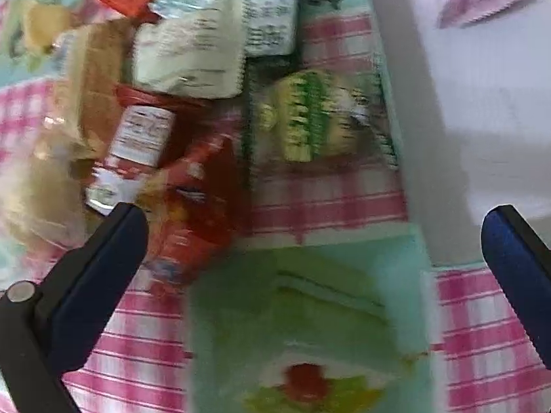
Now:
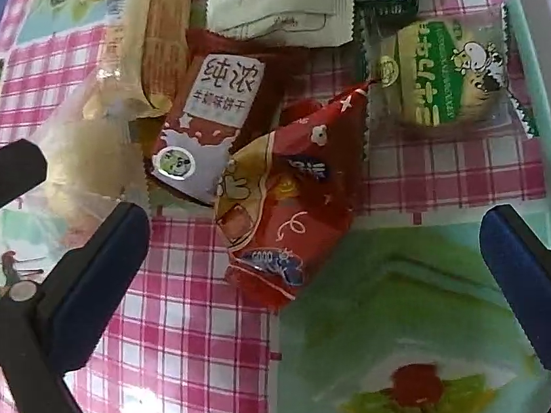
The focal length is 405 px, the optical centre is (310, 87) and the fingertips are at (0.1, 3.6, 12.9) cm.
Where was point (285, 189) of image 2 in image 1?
[177, 214]
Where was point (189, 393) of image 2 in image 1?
[123, 389]
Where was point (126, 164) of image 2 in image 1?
[68, 196]
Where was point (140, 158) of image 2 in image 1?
[79, 191]
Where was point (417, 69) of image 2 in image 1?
[290, 114]
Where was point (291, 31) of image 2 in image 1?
[193, 85]
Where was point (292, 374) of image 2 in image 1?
[202, 372]
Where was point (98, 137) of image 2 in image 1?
[47, 174]
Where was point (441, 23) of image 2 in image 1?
[314, 73]
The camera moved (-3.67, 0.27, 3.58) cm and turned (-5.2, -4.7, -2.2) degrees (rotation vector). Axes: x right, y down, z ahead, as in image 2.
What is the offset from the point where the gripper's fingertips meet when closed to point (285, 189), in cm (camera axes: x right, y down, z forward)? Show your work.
Match in image 1: (177, 214)
Lens distortion: too large to triangulate
Depth by eye ≈ 13.1 cm
Right of the camera = (x - centre x) × depth / focal length = (285 - 310) × 13.1 / 405 = -0.8 cm
Down from the camera = (y - centre y) × depth / focal length = (189 - 87) × 13.1 / 405 = 3.3 cm
From the fingertips = (right, down, depth) - fingertips = (-0.8, 3.3, 13.1) - (0.1, 3.6, 12.9) = (-0.9, -0.3, 0.2) cm
Would the fingertips close on that exact spot? yes
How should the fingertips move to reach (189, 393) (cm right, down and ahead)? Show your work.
Match in image 1: (123, 389)
Lens distortion: too large to triangulate
Depth by eye ≈ 14.0 cm
Right of the camera ≈ -5.5 cm
Down from the camera ≈ 14.1 cm
From the fingertips = (right, down, depth) - fingertips = (-5.5, 14.1, 14.0) - (0.1, 3.6, 12.9) = (-5.6, 10.5, 1.1) cm
Would the fingertips close on that exact spot? no
